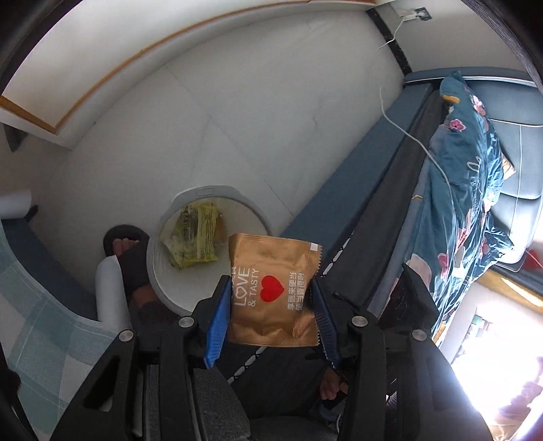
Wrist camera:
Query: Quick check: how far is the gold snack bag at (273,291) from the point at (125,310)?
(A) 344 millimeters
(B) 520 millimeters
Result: A
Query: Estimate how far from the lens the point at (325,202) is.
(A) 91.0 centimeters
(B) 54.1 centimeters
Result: B
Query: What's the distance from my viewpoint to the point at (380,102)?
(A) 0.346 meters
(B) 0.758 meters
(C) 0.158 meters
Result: B
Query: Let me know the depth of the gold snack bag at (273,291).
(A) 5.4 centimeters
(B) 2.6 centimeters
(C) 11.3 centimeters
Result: C
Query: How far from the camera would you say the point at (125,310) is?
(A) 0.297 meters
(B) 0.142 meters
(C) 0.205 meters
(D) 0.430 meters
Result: A
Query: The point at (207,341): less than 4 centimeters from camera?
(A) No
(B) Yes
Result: A
